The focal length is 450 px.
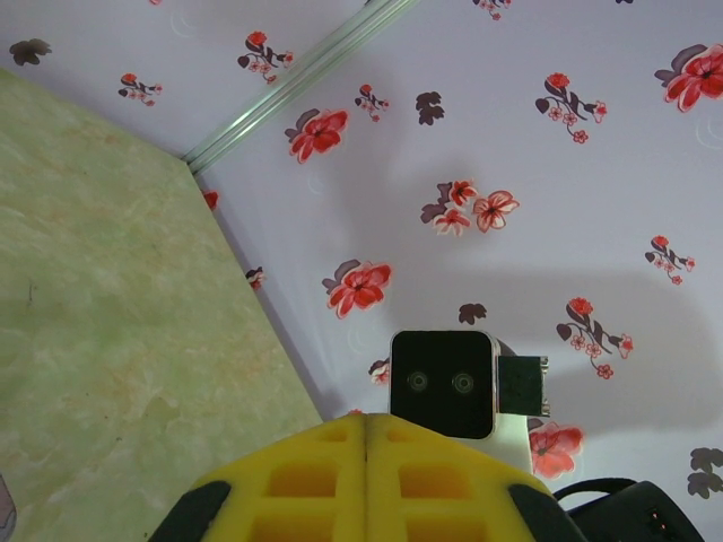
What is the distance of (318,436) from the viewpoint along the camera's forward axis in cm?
7.8

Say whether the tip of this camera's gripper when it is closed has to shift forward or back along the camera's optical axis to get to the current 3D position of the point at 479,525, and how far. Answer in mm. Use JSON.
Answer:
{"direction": "back", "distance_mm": 38}

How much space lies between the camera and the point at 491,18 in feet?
2.309

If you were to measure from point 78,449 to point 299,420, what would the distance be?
311mm

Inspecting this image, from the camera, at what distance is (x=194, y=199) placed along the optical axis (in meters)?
0.712

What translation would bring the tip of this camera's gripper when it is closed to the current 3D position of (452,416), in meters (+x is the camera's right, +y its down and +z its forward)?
(0.033, 0.024, 0.069)

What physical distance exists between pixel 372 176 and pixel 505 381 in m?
0.606

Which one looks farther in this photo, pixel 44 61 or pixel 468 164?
pixel 468 164

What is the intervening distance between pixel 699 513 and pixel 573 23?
707 millimetres

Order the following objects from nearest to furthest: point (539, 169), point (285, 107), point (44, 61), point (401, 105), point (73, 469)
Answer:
1. point (73, 469)
2. point (44, 61)
3. point (539, 169)
4. point (401, 105)
5. point (285, 107)

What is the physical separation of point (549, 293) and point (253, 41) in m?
0.582

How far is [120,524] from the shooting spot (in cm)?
29.9

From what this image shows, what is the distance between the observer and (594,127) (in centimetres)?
65.1

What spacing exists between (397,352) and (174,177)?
2.060 ft

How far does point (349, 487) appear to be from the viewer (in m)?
0.063

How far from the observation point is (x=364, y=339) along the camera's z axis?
27.98 inches

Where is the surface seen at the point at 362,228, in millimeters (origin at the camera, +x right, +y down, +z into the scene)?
(1, -69, 731)

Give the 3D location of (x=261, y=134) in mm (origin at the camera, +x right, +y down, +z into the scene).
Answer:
(-180, -244, 795)

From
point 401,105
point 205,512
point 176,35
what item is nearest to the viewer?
point 205,512

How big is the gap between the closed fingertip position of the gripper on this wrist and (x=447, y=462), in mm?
28

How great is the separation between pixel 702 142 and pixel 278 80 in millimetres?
653

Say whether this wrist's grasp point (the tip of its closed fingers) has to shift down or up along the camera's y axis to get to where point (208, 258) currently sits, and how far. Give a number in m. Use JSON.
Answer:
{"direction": "up", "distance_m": 0.048}

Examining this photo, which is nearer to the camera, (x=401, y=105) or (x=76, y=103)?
(x=76, y=103)

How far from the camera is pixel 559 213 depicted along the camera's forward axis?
2.139ft

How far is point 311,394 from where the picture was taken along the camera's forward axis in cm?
72.4

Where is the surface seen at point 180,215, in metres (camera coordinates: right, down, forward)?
(-0.262, -0.080, 0.638)

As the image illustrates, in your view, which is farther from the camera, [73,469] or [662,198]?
[662,198]
